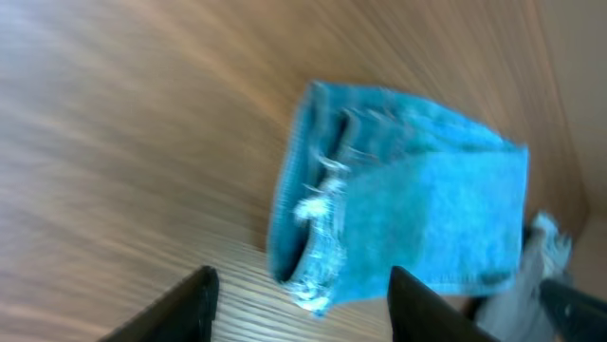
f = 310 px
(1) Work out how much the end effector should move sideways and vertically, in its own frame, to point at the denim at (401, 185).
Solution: 0.104 m right, 0.086 m down
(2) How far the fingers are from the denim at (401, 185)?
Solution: approx. 0.256 m
